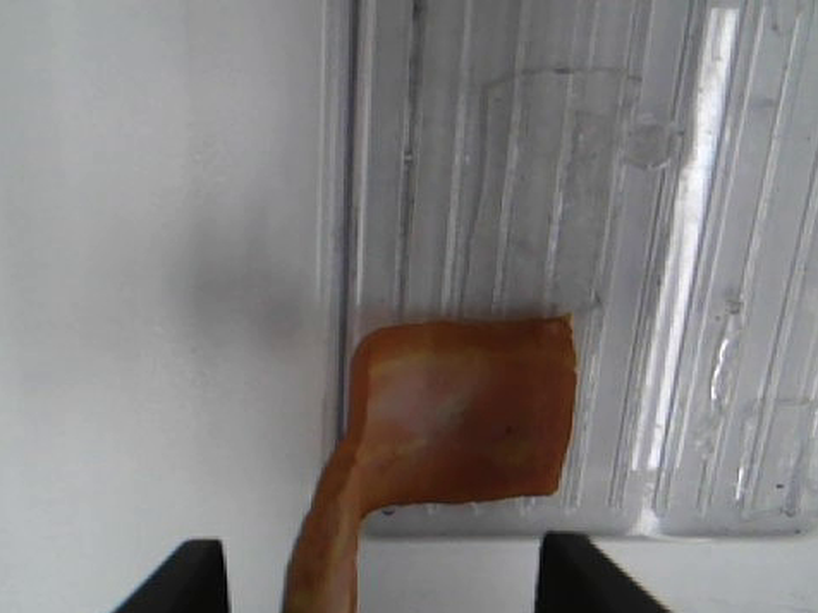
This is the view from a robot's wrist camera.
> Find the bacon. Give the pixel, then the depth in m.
column 459, row 414, 0.187 metres
